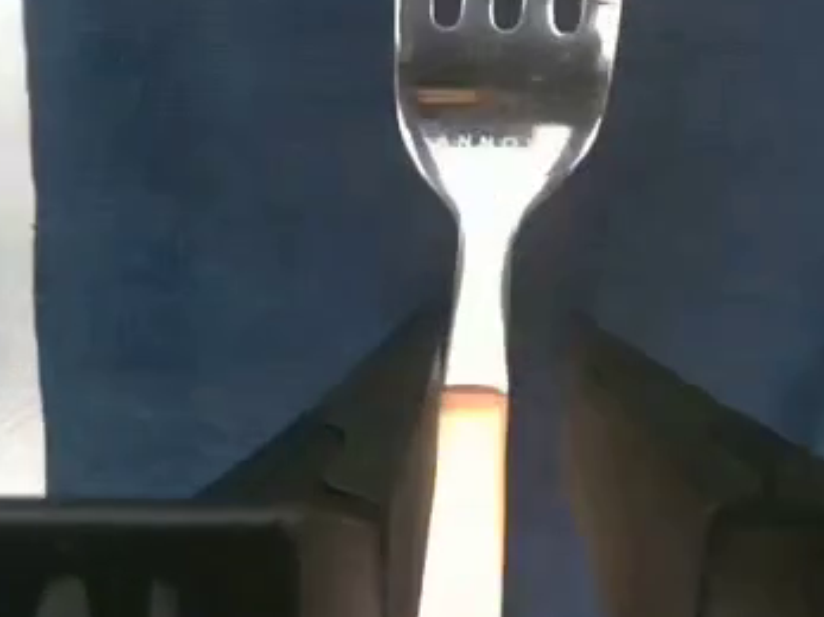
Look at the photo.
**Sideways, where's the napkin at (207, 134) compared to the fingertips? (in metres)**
About 0.039 metres left, I think.

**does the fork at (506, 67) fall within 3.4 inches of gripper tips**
yes

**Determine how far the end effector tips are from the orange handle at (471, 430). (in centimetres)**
About 1.4 centimetres from the orange handle at (471, 430).

